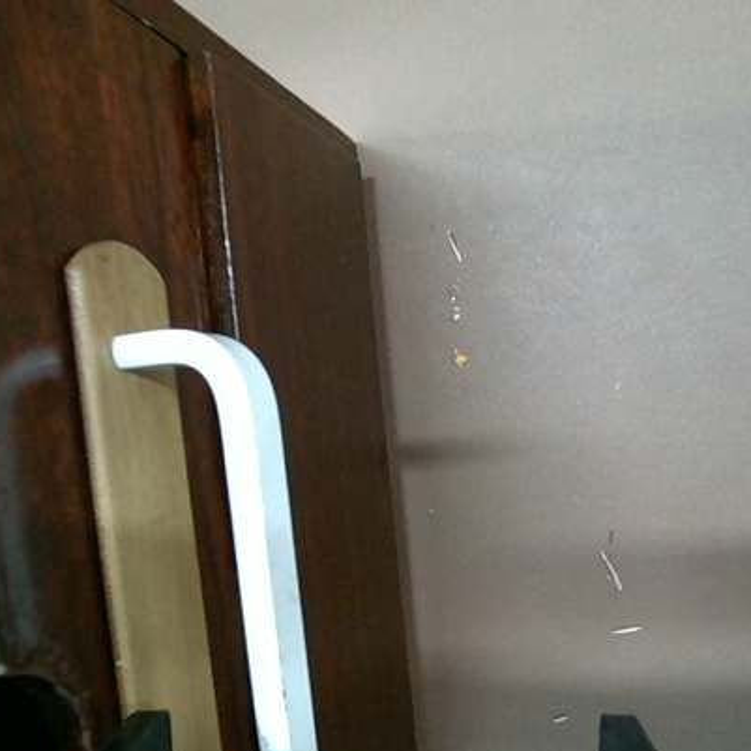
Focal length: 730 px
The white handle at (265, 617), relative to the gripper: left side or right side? Hmm, left.
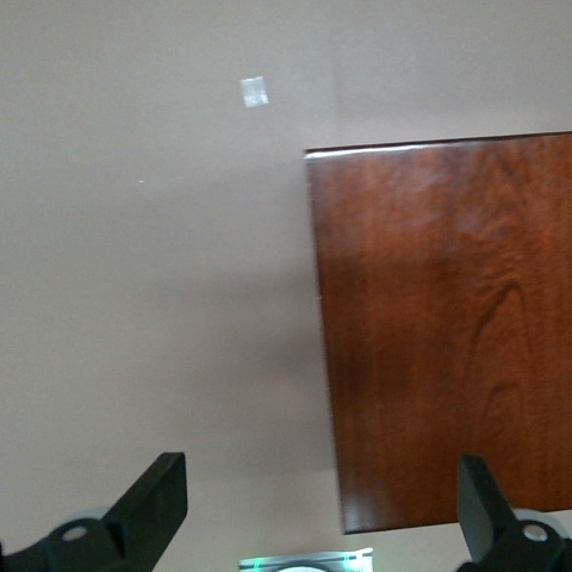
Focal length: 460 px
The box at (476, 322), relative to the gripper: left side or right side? Hmm, right.
